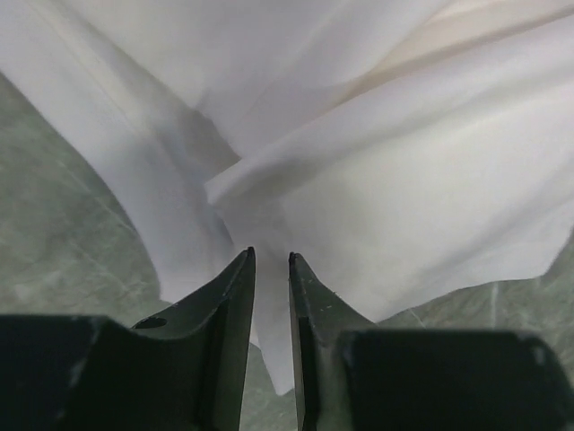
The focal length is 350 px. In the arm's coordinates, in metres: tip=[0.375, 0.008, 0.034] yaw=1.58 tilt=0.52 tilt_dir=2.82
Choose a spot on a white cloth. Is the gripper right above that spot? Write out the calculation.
White cloth: pixel (397, 132)
Going straight down, the gripper lands at: (266, 240)
Offset right in the image ≈ 0.056 m
Offset up in the image ≈ 0.050 m
Image right, in the arm's axes = (cos(yaw), sin(yaw)) = (cos(1.58), sin(1.58)) = (-0.009, 1.000)
Image up, in the arm's axes = (-sin(yaw), cos(yaw)) = (-1.000, -0.009)
Move = offset right × image right + offset up × image up = 0.056 × (-0.009, 1.000) + 0.050 × (-1.000, -0.009) = (-0.051, 0.056) m
Goal = tip + move = (0.375, 0.008) + (-0.051, 0.056) = (0.324, 0.064) m
Distance to move = √((-0.051)² + 0.056²) = 0.076 m
Lined up (within 0.02 m)? 0.076 ≥ 0.02, so no
